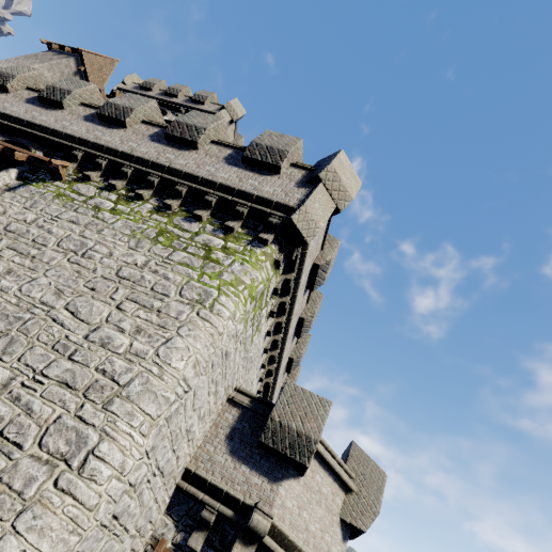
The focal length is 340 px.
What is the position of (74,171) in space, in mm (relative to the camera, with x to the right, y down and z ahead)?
(-6444, -3310, 10601)

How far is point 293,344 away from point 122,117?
11.5 metres

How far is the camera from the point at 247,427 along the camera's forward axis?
29.5 ft

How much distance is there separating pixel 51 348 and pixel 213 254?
4012 millimetres

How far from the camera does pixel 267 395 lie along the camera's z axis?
50.8 feet

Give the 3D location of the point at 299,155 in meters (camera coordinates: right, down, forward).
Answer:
(0.73, -4.07, 11.93)

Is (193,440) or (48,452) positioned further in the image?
(193,440)

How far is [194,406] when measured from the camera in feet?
22.9

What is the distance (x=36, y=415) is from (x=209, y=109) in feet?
87.2

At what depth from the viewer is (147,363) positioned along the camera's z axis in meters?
6.02

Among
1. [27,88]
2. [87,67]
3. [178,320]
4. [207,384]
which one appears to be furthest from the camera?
[87,67]

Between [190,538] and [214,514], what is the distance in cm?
69

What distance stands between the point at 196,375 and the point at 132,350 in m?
1.31

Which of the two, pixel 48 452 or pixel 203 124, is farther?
pixel 203 124

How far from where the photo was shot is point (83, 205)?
9.33 meters

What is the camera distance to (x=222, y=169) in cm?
1069

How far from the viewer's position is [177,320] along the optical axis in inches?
268

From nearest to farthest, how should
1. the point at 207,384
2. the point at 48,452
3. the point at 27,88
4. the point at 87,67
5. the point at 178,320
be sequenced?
1. the point at 48,452
2. the point at 178,320
3. the point at 207,384
4. the point at 27,88
5. the point at 87,67

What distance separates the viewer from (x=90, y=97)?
13.7 metres

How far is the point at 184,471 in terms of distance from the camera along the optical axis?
7.99 m

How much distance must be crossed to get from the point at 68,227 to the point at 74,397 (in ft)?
16.3

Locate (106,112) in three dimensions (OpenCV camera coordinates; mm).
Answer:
(-6166, -5866, 12223)

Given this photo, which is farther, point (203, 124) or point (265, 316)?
point (203, 124)
